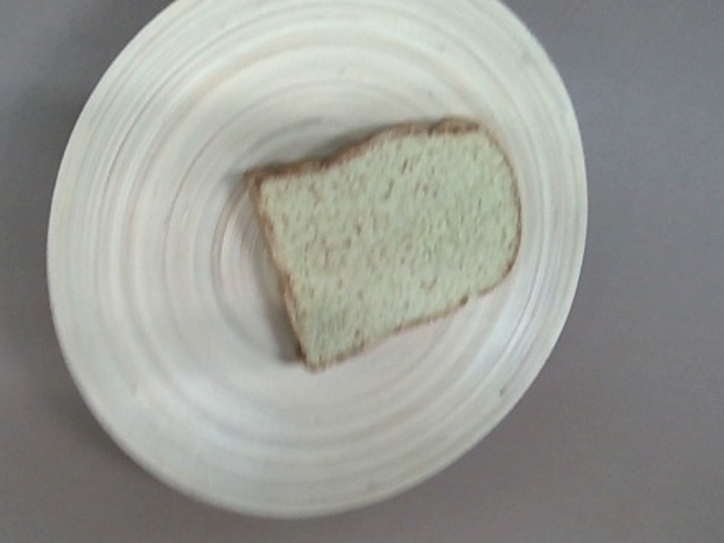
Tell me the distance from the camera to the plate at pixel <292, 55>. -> 12.3 inches
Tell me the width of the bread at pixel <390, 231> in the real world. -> 5.6 inches
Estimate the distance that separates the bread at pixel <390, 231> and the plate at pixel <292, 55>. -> 4.1 inches
